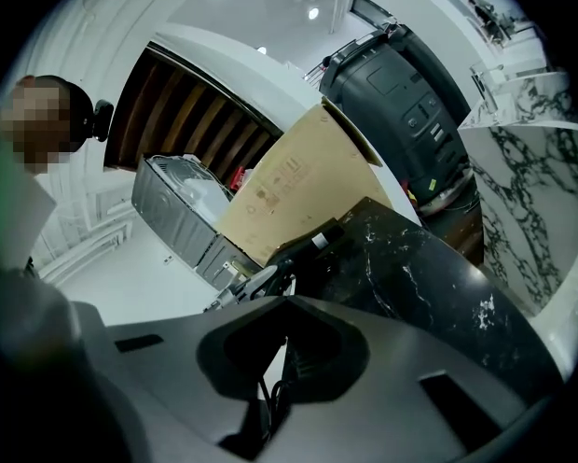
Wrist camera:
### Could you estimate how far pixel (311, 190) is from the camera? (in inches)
15.2 in

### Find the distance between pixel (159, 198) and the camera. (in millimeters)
784 mm

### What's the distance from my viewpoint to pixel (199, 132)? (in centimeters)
134.9 cm

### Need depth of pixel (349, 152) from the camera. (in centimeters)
33.6 cm

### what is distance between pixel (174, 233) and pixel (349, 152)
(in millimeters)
1181 mm

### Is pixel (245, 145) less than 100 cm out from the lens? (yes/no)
no

